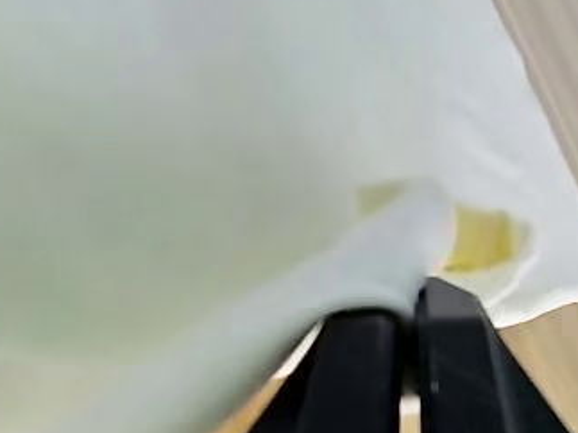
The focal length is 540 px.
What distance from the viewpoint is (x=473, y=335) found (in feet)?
0.22

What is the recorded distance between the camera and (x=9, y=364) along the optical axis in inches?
6.44

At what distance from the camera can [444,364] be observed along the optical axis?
0.06 meters

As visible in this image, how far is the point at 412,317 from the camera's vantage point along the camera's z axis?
74 millimetres
